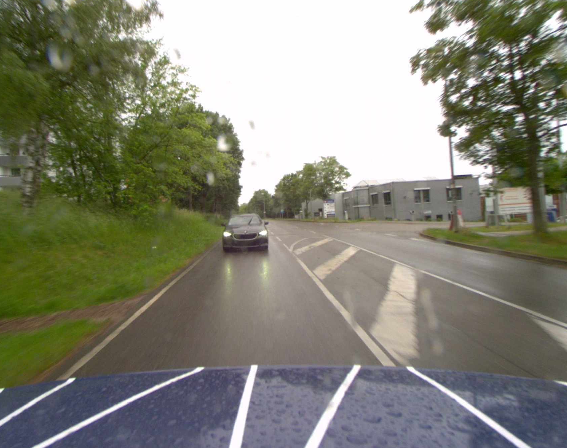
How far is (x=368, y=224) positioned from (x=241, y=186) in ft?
76.6

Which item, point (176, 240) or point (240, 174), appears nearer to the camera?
point (176, 240)

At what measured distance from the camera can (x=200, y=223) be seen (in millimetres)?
31361

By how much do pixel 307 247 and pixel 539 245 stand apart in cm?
751

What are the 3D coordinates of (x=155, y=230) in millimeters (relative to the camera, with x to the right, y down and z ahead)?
(-7397, 331, 16710)

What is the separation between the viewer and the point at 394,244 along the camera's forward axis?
13288 millimetres

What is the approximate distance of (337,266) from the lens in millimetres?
8636

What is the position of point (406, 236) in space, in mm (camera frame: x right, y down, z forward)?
(6092, 623, 16171)

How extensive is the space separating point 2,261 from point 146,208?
8.35m

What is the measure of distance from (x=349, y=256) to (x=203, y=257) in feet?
17.6

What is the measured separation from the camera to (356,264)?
29.1 feet

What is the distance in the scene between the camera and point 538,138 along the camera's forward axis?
1030 centimetres

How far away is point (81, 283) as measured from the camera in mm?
7006

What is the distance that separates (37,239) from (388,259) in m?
10.2

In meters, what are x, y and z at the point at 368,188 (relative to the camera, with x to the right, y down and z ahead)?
(13.26, -5.78, 50.02)

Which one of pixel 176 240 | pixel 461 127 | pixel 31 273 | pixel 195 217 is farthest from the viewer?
pixel 195 217

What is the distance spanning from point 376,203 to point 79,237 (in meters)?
46.5

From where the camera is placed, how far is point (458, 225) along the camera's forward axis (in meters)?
14.4

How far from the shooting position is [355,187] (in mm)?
51139

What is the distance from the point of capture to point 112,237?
1183 centimetres

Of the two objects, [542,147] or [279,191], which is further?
[279,191]

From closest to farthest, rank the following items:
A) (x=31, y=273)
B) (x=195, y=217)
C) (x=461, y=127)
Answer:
(x=31, y=273) < (x=461, y=127) < (x=195, y=217)

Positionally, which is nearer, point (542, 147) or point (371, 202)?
point (542, 147)
